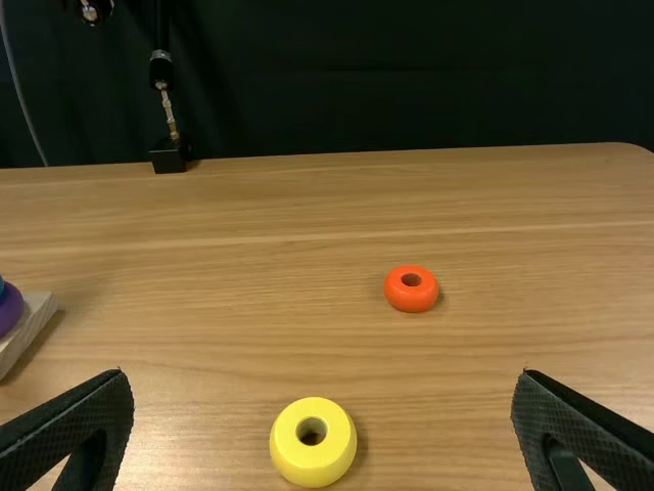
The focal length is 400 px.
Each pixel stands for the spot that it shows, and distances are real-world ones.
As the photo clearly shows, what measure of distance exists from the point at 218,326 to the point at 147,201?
0.27 metres

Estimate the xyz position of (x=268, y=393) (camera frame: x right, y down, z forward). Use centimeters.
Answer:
(-3.5, 9.8, 26.7)

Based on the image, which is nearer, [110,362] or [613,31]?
[110,362]

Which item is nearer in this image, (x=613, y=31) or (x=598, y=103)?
(x=613, y=31)

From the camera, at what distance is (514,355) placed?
0.28 meters

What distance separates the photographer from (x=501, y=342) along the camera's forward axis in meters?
0.29

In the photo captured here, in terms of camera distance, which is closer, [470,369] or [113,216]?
[470,369]

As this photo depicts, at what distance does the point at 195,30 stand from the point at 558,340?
65.1 cm

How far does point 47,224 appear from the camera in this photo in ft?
1.55

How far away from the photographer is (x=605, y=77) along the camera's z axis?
0.64m

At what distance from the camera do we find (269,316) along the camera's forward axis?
32.7 cm

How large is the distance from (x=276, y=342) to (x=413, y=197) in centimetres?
26.5

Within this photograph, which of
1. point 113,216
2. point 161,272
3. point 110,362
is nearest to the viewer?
point 110,362

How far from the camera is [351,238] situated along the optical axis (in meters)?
0.41

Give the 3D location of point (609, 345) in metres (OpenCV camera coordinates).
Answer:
(0.211, 0.071, 0.286)

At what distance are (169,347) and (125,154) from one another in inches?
22.15

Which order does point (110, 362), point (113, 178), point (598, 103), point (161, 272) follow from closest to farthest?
point (110, 362) < point (161, 272) < point (113, 178) < point (598, 103)

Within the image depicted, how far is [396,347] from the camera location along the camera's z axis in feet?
0.96

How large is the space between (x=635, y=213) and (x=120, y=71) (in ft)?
2.51

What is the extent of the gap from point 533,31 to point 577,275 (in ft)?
1.50

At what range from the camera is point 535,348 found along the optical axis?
28.7cm

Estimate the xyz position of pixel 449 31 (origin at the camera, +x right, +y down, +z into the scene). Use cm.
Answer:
(20.1, -33.8, 61.4)

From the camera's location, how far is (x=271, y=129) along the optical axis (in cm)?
70.8
